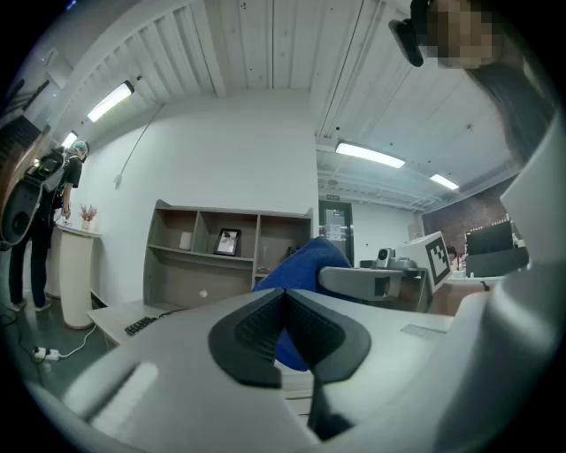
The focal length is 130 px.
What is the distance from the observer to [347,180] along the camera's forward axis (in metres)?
2.867

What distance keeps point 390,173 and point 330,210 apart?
69.65 inches

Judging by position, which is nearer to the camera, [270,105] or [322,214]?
[270,105]

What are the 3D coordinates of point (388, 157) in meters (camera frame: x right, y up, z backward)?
(1.591, 1.000, -1.565)

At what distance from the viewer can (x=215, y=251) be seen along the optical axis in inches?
25.56

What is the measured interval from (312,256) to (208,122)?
4.952 ft

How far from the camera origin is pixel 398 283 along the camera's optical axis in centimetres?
11.7

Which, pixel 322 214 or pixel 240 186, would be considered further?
pixel 322 214

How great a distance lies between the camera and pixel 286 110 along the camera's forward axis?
1058 mm

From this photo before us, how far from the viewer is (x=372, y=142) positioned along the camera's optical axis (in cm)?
182.6

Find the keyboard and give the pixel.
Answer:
(141, 326)

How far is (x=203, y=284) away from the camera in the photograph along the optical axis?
2.138ft

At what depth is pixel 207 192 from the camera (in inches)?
31.87

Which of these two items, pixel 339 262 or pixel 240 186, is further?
pixel 240 186

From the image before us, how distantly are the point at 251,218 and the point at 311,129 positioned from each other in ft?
3.134

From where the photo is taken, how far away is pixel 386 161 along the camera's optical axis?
1.649 m

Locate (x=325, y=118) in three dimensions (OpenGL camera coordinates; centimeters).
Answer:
(63.4, 156.1, -159.7)

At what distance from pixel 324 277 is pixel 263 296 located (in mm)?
73
